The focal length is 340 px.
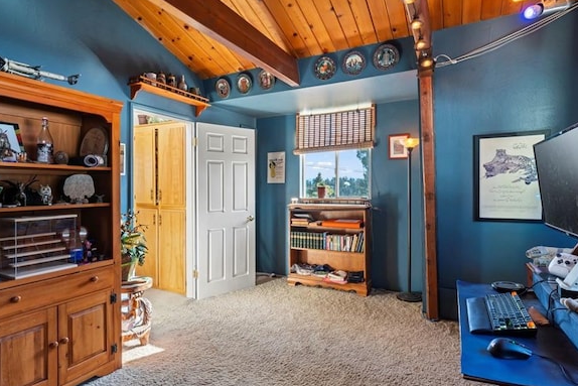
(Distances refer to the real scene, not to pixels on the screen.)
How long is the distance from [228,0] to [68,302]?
2.68 m

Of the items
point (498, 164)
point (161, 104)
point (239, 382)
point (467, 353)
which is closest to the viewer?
point (467, 353)

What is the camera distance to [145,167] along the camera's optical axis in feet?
14.2

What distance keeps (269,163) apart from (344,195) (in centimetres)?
121

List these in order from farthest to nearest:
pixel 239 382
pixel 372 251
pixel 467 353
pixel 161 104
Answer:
pixel 372 251 > pixel 161 104 > pixel 239 382 > pixel 467 353

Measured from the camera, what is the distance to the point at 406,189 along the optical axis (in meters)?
3.99

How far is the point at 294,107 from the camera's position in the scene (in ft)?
14.2

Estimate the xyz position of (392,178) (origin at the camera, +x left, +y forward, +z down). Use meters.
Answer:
(-1.25, 4.07, -0.17)

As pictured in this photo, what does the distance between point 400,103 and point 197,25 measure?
2.59m

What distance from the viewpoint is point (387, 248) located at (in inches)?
163

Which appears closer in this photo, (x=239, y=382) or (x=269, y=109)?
(x=239, y=382)

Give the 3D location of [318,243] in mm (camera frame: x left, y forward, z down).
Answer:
(-372, 4202, 625)

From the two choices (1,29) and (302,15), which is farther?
(302,15)

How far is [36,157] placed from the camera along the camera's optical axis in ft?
7.24

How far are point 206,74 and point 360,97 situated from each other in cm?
186

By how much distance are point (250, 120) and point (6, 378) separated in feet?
12.4

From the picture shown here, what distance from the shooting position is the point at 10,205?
6.67ft

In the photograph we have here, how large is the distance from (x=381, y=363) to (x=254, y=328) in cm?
115

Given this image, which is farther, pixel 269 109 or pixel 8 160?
pixel 269 109

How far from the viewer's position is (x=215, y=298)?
12.6 feet

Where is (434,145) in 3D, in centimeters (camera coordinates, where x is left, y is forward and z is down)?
(-133, 308, -43)

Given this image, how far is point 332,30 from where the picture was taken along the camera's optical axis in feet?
10.4

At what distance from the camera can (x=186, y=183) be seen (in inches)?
155
